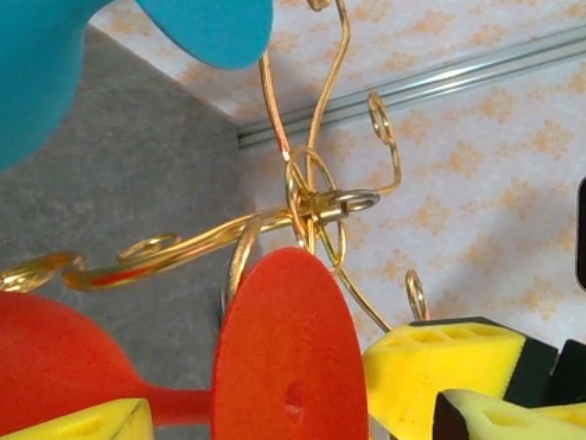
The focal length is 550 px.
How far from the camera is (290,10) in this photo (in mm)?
645

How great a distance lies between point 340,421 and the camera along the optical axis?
0.143 metres

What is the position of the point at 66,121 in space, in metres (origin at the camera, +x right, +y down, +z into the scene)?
(-0.230, -0.100, 0.554)

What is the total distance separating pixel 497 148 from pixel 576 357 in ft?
2.163

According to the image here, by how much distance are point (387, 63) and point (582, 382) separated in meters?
0.675

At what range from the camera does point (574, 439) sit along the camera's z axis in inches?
2.80

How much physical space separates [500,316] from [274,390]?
0.709 meters

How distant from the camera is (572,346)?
0.189 m

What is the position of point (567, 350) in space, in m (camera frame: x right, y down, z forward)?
(0.096, 0.045, 0.191)

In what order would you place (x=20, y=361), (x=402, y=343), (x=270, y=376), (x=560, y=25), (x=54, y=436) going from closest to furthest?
(x=54, y=436)
(x=270, y=376)
(x=20, y=361)
(x=402, y=343)
(x=560, y=25)

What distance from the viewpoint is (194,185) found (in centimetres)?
75.5

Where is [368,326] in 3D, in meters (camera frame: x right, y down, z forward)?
(0.114, 0.161, 0.831)

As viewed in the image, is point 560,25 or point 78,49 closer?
point 78,49

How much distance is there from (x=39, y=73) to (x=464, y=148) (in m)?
0.725

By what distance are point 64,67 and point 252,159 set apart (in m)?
0.765

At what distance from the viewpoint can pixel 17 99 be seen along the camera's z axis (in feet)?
0.593

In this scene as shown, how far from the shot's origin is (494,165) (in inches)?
31.28

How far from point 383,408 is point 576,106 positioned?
72.8 cm

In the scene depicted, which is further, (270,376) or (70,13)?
(70,13)

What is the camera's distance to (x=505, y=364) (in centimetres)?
18.5

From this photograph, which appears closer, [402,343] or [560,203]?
[402,343]

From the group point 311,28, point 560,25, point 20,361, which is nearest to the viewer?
point 20,361

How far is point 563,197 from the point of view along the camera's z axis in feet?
2.462
